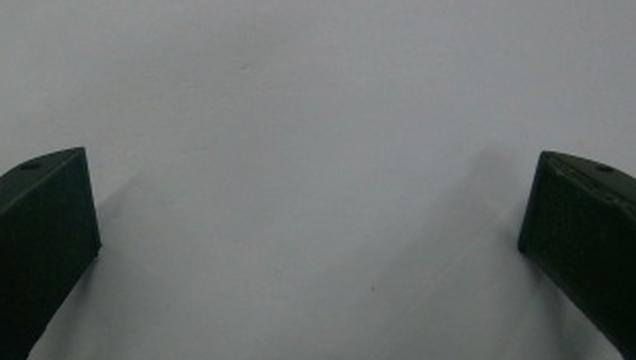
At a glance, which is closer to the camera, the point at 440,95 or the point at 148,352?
the point at 148,352

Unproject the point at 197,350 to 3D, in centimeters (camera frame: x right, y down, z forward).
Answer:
(-2.4, 3.4, 8.6)

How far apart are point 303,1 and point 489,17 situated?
53 millimetres

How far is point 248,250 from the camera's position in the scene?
9.6 cm

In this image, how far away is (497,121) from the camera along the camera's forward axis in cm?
11.6

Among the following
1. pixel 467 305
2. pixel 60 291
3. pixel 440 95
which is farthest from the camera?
pixel 440 95

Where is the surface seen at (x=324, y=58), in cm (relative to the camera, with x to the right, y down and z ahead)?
(0.1, -3.3, 11.9)

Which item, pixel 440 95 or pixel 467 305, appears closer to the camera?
pixel 467 305

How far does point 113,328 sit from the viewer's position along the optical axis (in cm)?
8.6

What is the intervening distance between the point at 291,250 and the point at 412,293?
27mm

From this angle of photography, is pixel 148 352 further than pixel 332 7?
No

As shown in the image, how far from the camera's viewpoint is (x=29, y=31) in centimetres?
11.4

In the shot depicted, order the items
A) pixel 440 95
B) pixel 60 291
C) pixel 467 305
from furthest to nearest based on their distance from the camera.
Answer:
pixel 440 95 > pixel 467 305 > pixel 60 291

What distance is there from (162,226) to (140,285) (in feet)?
0.044

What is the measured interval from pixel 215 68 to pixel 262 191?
3.7 centimetres

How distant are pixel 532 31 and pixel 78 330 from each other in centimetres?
13.7

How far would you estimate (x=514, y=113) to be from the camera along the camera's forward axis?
117 mm

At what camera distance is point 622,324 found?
7.0 cm

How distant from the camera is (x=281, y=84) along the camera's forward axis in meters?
0.114

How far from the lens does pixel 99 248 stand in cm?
9.2

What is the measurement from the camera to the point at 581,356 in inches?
3.69

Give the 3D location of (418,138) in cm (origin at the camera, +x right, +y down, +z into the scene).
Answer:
(2.4, -1.0, 11.1)

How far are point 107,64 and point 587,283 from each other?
11.6 cm
